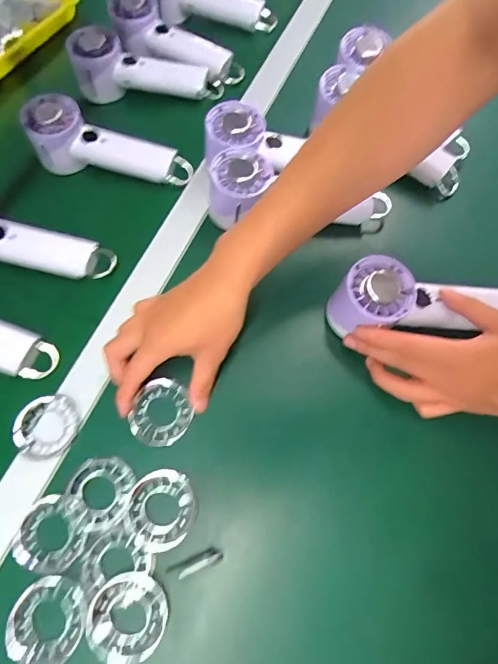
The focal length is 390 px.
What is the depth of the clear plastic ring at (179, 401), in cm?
37.3
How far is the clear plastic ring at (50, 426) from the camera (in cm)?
37.0
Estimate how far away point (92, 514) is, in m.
0.340
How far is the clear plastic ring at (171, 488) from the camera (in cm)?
34.1
